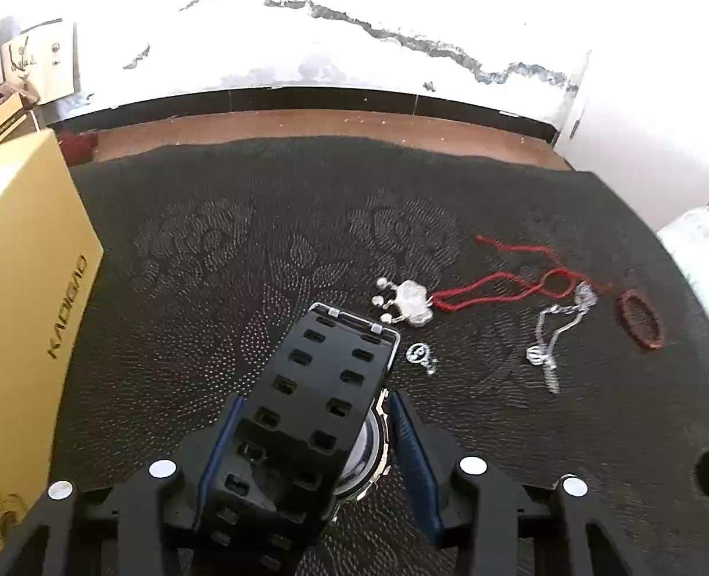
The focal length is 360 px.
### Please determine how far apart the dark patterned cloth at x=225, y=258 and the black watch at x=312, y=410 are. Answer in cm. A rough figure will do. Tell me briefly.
Around 18cm.

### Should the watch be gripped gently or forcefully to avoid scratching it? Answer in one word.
Gently

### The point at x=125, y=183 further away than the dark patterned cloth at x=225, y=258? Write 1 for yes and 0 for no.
1

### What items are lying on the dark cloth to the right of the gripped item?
Silver pendant on red cord, small silver charm, silver chain, reddish-brown ring-shaped band

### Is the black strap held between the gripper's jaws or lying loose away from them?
Held between the jaws

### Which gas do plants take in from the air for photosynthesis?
Carbon dioxide

